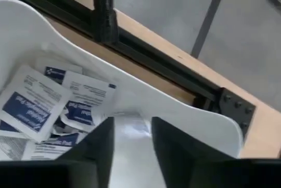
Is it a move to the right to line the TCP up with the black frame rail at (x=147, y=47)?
yes

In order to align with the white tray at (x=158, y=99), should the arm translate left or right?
right

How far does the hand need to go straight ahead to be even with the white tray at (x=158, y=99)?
3.7 cm

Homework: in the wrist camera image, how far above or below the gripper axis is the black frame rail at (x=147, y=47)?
4.0 cm up

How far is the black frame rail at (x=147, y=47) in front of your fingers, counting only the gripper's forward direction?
7.8 cm

